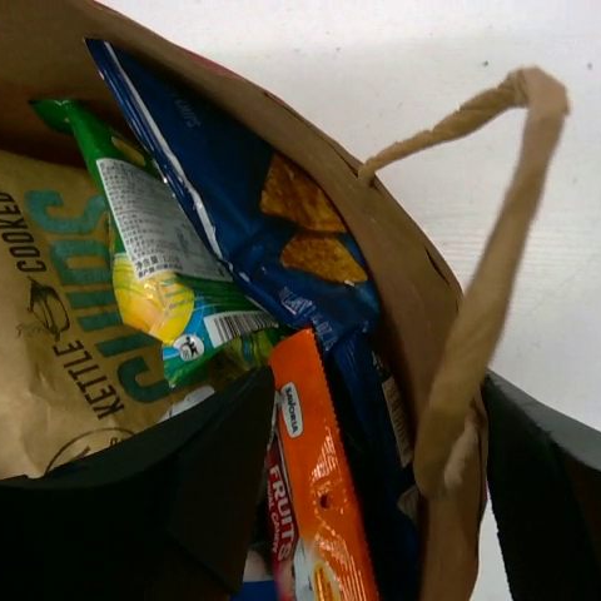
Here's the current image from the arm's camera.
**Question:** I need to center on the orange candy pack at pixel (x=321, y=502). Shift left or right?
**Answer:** Left!

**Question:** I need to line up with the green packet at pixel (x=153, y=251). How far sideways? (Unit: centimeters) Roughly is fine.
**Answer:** Looks like 9 centimeters to the left.

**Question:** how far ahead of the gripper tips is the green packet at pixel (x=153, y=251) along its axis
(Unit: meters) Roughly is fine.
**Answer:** Estimated 0.06 meters.

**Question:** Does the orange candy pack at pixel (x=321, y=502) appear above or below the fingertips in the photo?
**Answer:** The orange candy pack at pixel (x=321, y=502) appears below the fingertips in the photo.

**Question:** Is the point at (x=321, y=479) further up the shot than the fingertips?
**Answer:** No.

